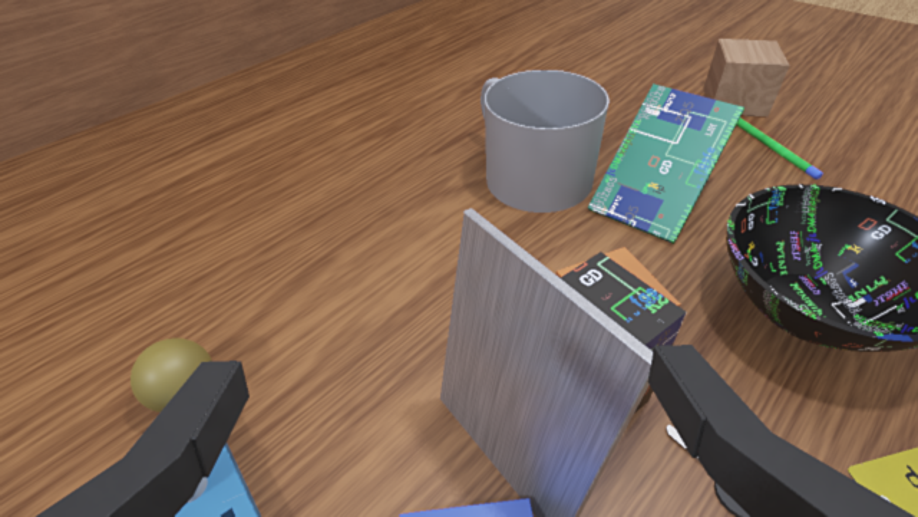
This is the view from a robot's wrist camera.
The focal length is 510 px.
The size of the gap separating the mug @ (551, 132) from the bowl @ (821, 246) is 11.1 cm.
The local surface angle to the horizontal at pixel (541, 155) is 89°.
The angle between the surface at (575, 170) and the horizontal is 89°.
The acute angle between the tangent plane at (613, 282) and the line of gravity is 90°.
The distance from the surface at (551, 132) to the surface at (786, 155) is 24.4 cm.
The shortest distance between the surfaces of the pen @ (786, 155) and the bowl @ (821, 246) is 10.1 cm.
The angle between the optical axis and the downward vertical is 45°.
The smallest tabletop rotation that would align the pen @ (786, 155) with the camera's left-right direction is 71°.
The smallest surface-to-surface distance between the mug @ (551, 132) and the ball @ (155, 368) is 24.9 cm.
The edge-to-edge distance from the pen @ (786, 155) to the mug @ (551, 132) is 16.9 cm.
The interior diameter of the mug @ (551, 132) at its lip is 9.4 cm.
